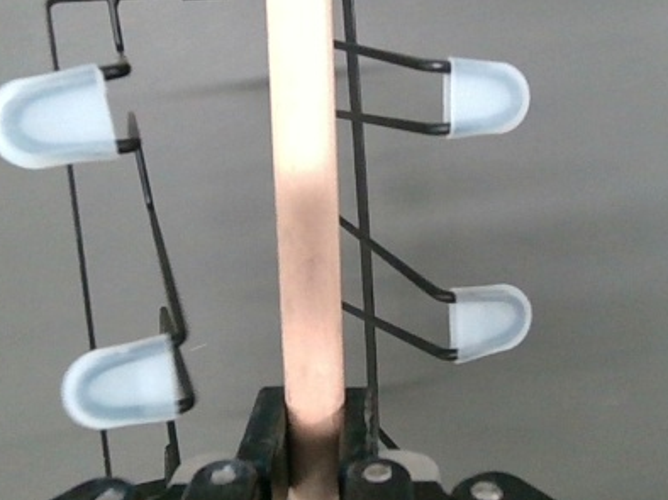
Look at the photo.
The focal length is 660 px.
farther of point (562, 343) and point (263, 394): point (562, 343)
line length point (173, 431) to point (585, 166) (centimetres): 36.5
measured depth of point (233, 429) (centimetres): 51.2
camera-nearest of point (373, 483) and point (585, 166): point (373, 483)
